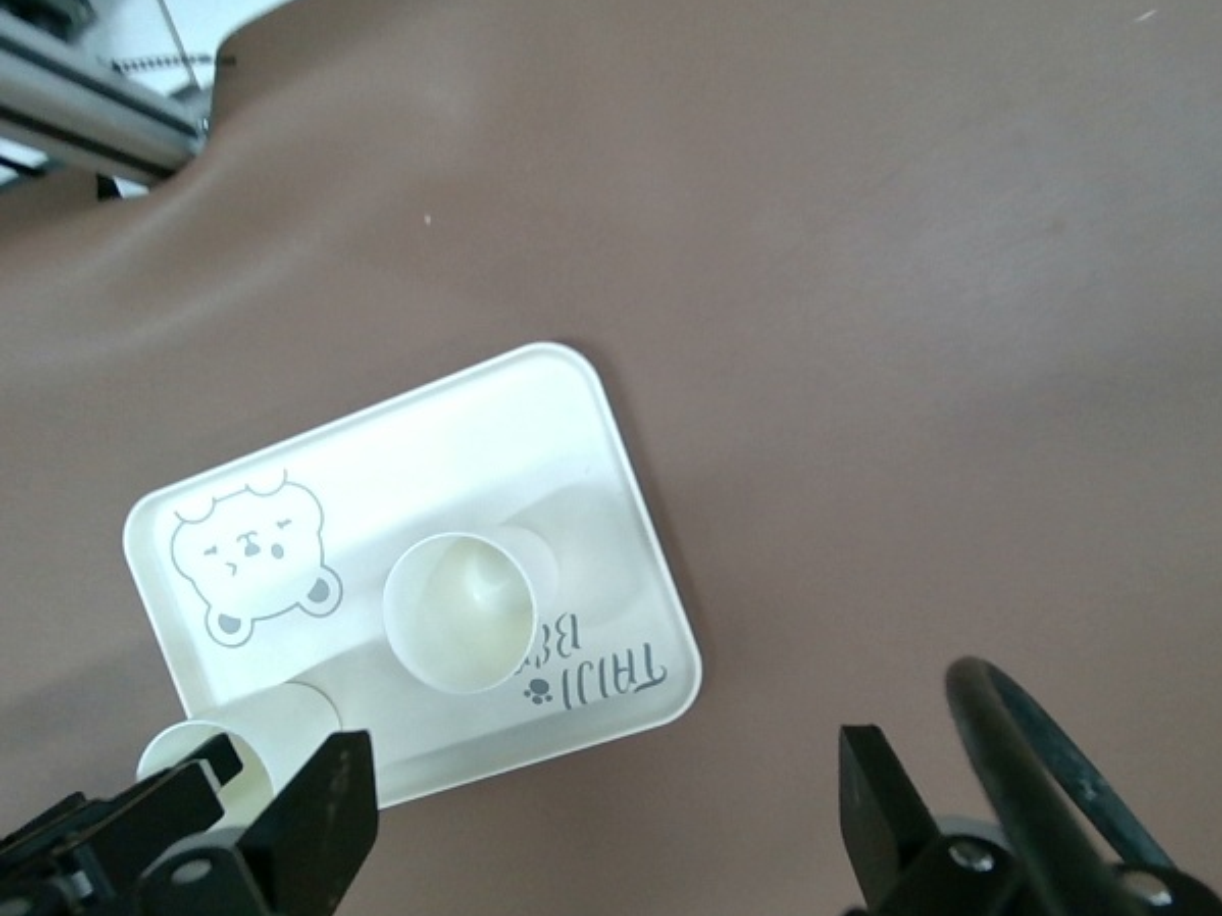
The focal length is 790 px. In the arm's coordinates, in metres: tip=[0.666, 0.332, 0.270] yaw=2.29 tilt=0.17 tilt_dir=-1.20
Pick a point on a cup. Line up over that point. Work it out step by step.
Cup: at (470, 592)
Going straight down, the gripper lands at: (711, 529)
Gap right in the picture ≈ -0.139 m
Gap up in the picture ≈ -0.035 m
Picture right, in the arm's axes = (cos(yaw), sin(yaw)) = (cos(2.29), sin(2.29)) = (-0.659, 0.752)
Picture up, in the arm's axes = (-sin(yaw), cos(yaw)) = (-0.752, -0.659)
Move = gap right × picture right + gap up × picture up = -0.139 × (-0.659, 0.752) + (-0.035) × (-0.752, -0.659) = (0.118, -0.081) m
Goal = tip + move = (0.666, 0.332) + (0.118, -0.081) = (0.784, 0.251) m
Length of the move = √(0.118² + (-0.081)²) = 0.143 m
Lined up before moving (within 0.02 m)? 0.143 ≥ 0.02, so no
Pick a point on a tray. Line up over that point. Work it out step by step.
Tray: at (260, 560)
Going straight down, the gripper lands at: (711, 529)
Gap right in the picture ≈ -0.270 m
Gap up in the picture ≈ -0.019 m
Picture right, in the arm's axes = (cos(yaw), sin(yaw)) = (cos(2.29), sin(2.29)) = (-0.659, 0.752)
Picture up, in the arm's axes = (-sin(yaw), cos(yaw)) = (-0.752, -0.659)
Move = gap right × picture right + gap up × picture up = -0.270 × (-0.659, 0.752) + (-0.019) × (-0.752, -0.659) = (0.192, -0.191) m
Goal = tip + move = (0.666, 0.332) + (0.192, -0.191) = (0.858, 0.141) m
Length of the move = √(0.192² + (-0.191)²) = 0.271 m
Lined up before moving (within 0.02 m)? 0.271 ≥ 0.02, so no
